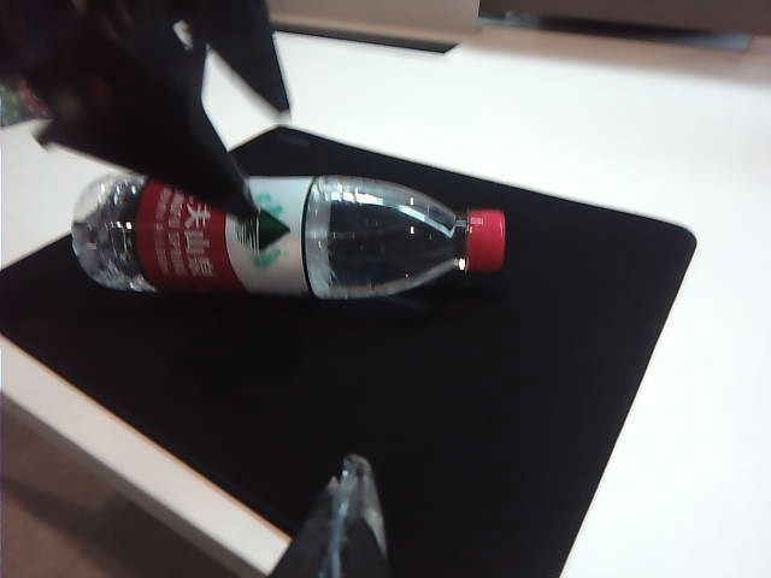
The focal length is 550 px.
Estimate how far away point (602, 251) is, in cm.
33.1
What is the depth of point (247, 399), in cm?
25.2
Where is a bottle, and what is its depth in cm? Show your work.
Position in the image: (328, 237)
Edge pixels: (72, 235), (504, 238)
Size in pixels = sqrt((504 - 72)^2 + (238 - 235)^2) = 432 px
True size ≈ 22.0 cm
Distance = focal length * true size / size in pixels = 550 * 22.0 / 432 = 28.0 cm
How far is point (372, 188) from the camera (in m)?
0.287
